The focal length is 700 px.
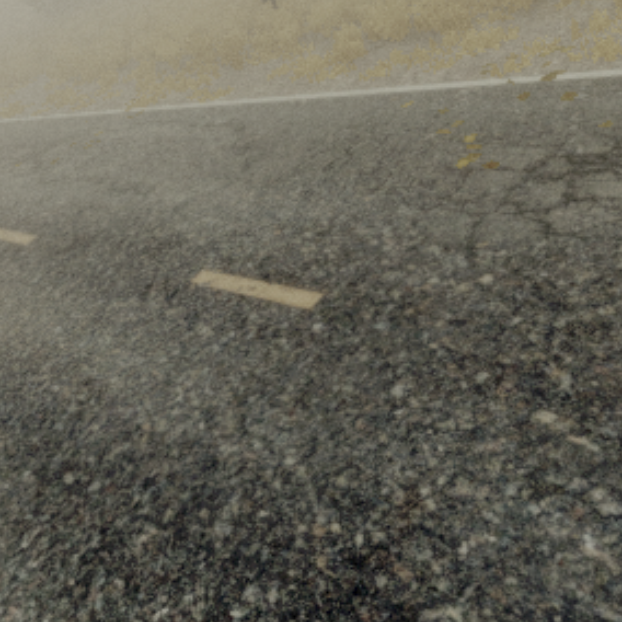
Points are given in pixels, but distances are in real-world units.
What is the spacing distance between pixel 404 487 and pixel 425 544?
348mm

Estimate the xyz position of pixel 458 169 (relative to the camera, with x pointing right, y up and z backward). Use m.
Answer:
(1.27, 1.24, -5.93)

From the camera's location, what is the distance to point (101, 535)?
4.31 m

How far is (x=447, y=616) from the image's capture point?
3.09 metres

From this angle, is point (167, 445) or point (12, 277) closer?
point (167, 445)

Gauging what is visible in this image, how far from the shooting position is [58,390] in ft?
18.7

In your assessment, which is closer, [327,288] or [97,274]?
[327,288]

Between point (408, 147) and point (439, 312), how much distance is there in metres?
2.64

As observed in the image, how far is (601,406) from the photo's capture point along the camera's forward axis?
11.6 ft

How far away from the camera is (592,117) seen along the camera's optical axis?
581cm

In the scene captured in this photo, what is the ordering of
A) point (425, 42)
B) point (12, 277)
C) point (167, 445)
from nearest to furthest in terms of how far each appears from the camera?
point (167, 445)
point (12, 277)
point (425, 42)

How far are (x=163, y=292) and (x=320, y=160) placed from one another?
2205 mm

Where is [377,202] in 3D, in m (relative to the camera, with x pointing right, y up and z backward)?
(0.58, 0.96, -6.00)

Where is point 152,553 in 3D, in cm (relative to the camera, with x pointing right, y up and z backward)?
(-88, -132, -405)

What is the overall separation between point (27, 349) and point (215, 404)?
8.54ft

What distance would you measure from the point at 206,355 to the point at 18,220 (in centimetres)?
556

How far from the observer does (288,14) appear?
11942 millimetres

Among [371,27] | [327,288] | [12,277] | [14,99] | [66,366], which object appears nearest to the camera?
[327,288]

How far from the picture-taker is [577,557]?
305 cm

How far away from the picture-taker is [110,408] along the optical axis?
5229mm

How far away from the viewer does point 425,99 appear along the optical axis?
753 cm

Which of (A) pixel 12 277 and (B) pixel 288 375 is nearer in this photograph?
(B) pixel 288 375

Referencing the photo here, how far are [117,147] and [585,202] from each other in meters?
7.69
